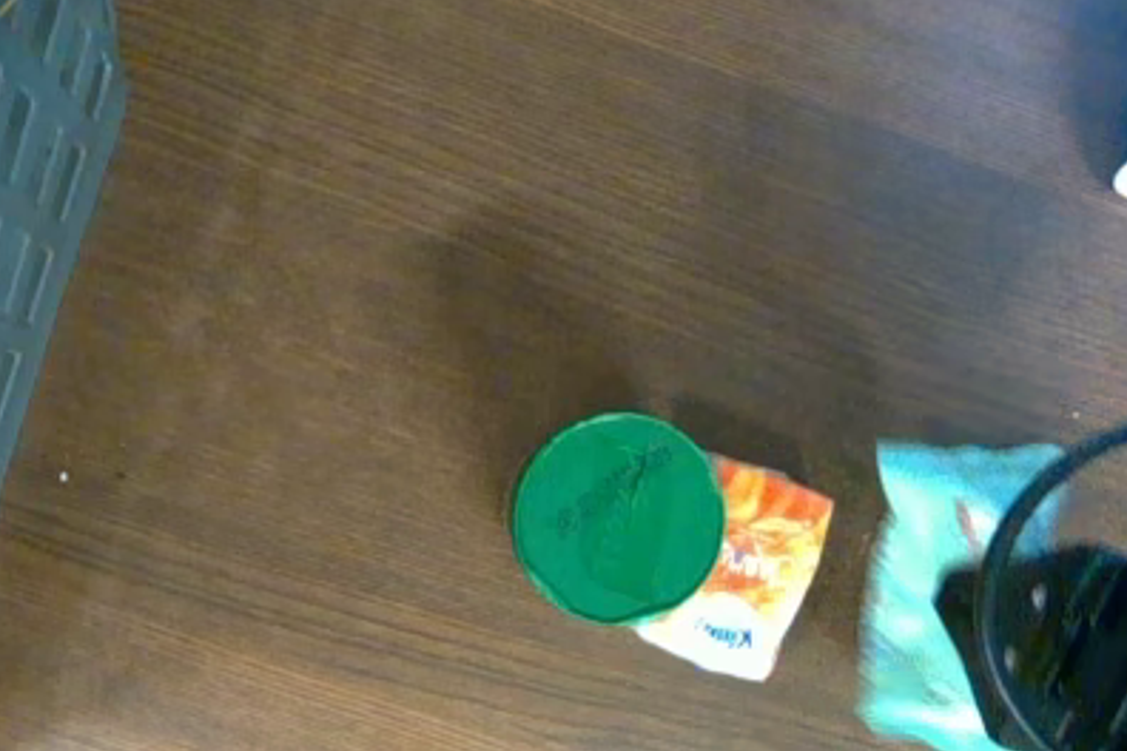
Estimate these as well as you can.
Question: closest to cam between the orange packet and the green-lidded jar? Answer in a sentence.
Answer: For the orange packet versus the green-lidded jar, closer to the camera is the green-lidded jar.

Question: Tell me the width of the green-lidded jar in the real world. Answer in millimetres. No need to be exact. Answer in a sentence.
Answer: The real-world width of the green-lidded jar is close to 63 mm.

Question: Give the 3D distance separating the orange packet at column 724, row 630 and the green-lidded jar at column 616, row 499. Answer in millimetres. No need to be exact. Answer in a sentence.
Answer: In the real scene, the orange packet at column 724, row 630 and the green-lidded jar at column 616, row 499 are separated by 86 mm, point to point.

